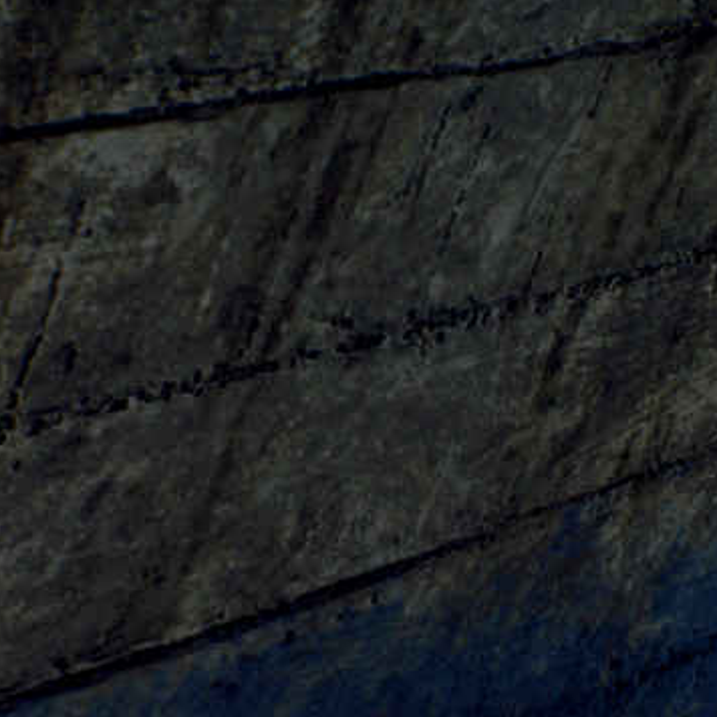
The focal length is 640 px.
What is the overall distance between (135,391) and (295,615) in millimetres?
310

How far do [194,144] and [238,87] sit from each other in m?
0.07

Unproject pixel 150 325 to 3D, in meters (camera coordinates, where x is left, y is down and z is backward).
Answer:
(0.21, -0.03, -0.74)

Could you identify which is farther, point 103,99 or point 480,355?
point 480,355

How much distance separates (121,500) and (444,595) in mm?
386

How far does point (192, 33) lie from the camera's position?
2.33 ft

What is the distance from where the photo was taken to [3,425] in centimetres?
72

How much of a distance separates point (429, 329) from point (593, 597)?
0.42 metres

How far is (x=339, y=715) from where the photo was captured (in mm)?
766

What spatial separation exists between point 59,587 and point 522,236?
0.65 m

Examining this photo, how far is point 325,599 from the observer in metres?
0.76

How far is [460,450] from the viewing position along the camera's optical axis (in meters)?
0.78

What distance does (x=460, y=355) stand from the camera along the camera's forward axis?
2.56 feet

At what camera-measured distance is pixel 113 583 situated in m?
0.74

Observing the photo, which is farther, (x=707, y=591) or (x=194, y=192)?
(x=707, y=591)

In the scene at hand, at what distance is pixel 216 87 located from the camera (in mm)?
724

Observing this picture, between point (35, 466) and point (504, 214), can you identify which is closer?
point (35, 466)

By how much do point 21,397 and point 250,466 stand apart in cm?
24

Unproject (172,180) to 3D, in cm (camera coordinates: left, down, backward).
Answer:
(19, -18, -73)

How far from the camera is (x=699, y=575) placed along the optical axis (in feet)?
2.70

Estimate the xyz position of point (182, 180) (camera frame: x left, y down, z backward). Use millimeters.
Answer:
(176, -182, -732)
